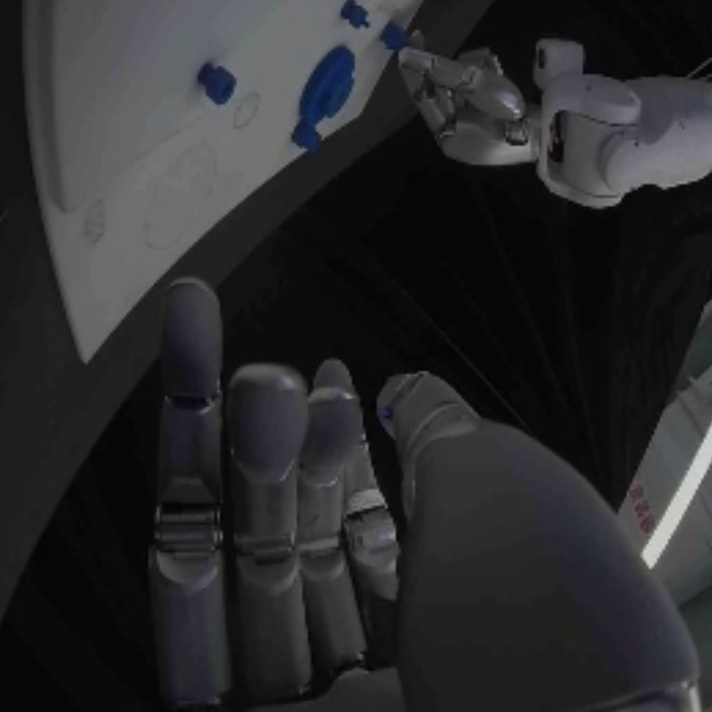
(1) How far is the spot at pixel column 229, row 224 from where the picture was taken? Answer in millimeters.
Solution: 338 mm
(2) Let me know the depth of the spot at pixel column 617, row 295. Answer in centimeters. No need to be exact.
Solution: 105 cm
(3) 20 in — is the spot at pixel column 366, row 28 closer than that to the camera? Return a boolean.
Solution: true
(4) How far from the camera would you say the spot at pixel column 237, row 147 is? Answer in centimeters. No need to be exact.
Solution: 26 cm
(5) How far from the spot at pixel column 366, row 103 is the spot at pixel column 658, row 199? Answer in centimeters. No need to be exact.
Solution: 112 cm
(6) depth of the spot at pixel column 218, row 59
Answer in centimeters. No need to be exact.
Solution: 16 cm
